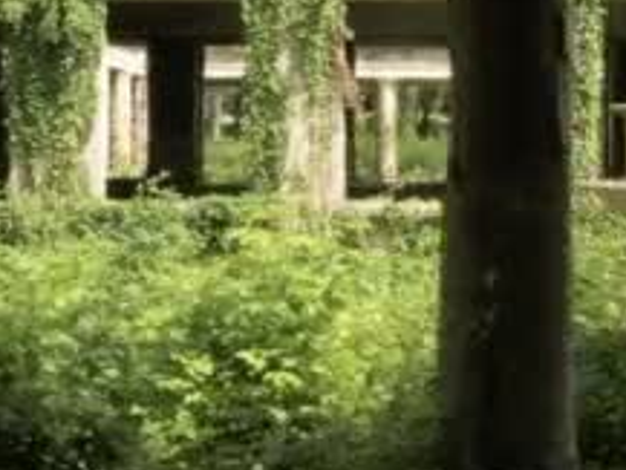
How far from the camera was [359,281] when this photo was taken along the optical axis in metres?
11.5

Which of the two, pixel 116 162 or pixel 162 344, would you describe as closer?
pixel 162 344

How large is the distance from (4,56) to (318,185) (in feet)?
11.9

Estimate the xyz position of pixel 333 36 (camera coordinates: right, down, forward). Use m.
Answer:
(0.21, -2.10, 17.27)

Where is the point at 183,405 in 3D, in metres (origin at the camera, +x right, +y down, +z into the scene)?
(-0.58, 0.77, 7.48)

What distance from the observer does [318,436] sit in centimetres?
599

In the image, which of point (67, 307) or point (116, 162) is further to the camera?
point (116, 162)

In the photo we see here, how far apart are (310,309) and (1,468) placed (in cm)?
267

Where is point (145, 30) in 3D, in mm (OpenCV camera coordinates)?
(-2325, -2846, 22762)

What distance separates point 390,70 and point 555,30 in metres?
29.8

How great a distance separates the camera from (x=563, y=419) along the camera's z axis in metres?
4.02

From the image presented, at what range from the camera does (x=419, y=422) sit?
18.3ft

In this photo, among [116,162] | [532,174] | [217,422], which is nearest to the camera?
[532,174]

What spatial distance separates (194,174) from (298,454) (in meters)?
18.7

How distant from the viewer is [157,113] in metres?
24.6

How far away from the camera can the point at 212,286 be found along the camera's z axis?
9272mm

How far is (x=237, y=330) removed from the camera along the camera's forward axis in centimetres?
834

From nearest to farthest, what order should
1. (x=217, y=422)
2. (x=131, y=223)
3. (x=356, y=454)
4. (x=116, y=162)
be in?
(x=356, y=454), (x=217, y=422), (x=131, y=223), (x=116, y=162)

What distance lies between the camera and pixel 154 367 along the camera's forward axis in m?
7.83

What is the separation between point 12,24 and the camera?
17.3m

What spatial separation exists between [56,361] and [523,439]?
3708 millimetres

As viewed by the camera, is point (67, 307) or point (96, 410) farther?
point (67, 307)

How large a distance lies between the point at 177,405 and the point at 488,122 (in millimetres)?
3847
